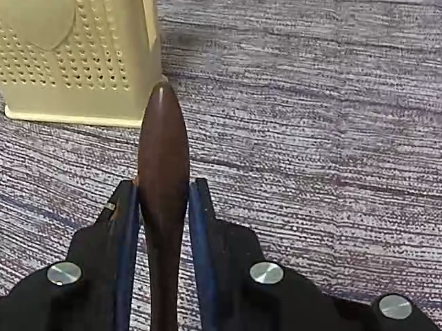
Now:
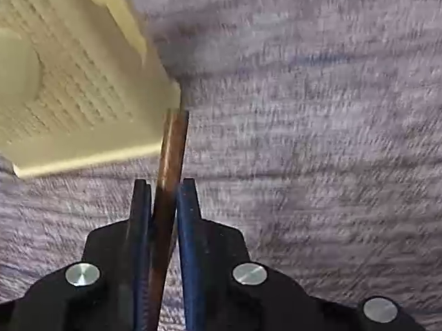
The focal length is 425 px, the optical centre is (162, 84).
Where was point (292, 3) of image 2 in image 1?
[277, 43]
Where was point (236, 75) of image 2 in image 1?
[217, 84]
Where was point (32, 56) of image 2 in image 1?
[71, 13]
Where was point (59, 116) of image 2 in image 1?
[69, 71]
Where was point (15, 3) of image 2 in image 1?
out of view
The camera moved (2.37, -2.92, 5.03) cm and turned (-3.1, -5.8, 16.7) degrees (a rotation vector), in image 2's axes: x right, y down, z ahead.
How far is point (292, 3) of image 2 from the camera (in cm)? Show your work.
Same point in image 1: (277, 43)
Lens distortion: too large to triangulate
Depth: about 31.4 cm
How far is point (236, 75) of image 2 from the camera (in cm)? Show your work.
Same point in image 1: (217, 84)
Lens distortion: small
With the camera's turn undone = (217, 84) rotated by (3.1, 5.8, -16.7) degrees = (255, 39)
Shift in y = 39 - 75 = -36 px
Pixels from centre = 39 - 84 = -45 px
Depth = (focal length * move down - pixels from centre * move ahead) / shift = (425 * (-2.92) - (-45) * 5.03) / (-36) = (-1241 - (-226.35)) / (-36) = -1014.65 / (-36) = 28.2 cm
